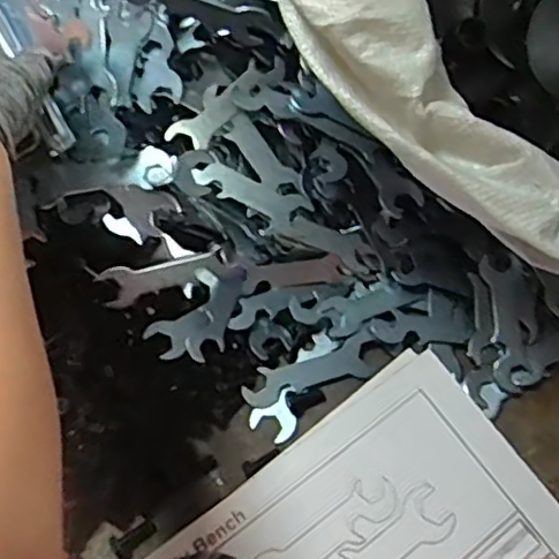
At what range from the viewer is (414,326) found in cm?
49.2

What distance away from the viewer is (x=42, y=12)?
427mm

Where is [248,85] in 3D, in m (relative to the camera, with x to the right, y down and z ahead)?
(-0.021, -0.131, 0.464)

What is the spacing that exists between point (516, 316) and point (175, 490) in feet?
0.83

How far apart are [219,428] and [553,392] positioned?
0.22 m

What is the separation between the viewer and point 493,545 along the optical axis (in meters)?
0.42

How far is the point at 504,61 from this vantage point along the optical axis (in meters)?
0.41

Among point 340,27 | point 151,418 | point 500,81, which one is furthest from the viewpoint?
point 151,418

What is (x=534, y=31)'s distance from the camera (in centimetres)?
38.6

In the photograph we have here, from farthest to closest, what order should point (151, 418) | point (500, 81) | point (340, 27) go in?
point (151, 418), point (500, 81), point (340, 27)

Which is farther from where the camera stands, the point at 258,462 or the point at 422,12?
the point at 258,462

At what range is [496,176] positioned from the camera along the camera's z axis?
1.169ft

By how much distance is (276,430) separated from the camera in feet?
1.56

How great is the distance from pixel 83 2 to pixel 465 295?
1.057ft

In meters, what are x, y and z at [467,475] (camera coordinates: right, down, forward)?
(0.113, 0.116, 0.431)

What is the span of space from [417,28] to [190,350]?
0.801ft

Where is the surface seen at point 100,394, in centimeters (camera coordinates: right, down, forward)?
(-10.9, 6.9, 45.7)

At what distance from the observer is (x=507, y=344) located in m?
0.48

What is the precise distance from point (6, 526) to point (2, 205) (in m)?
0.13

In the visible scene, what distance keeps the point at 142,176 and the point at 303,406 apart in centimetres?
18.4

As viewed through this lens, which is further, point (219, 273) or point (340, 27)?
point (219, 273)

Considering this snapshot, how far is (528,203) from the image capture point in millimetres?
349
